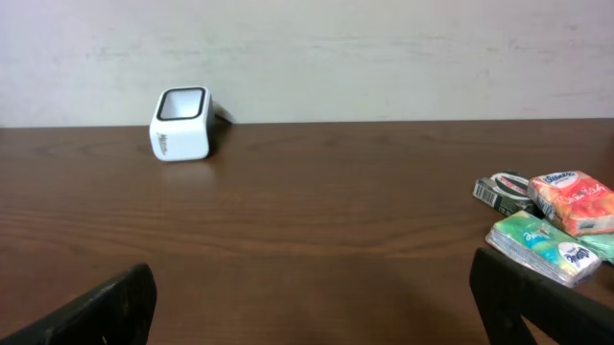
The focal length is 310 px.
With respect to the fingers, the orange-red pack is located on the right.
